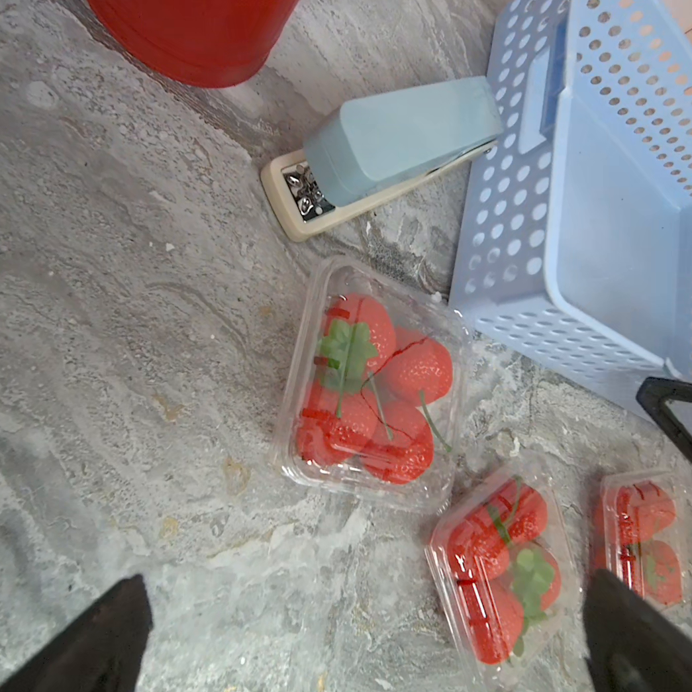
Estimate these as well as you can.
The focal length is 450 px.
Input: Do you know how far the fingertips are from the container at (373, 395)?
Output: The gap from the gripper tips to the container at (373, 395) is around 11.6 centimetres.
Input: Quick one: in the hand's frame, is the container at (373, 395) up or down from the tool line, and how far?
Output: For the arm to point straight at the container at (373, 395), its up/down shift in the gripper frame is 2.8 centimetres down.
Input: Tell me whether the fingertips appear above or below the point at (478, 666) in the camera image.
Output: In the camera image, the fingertips are above the point at (478, 666).
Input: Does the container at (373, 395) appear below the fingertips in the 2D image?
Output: No.
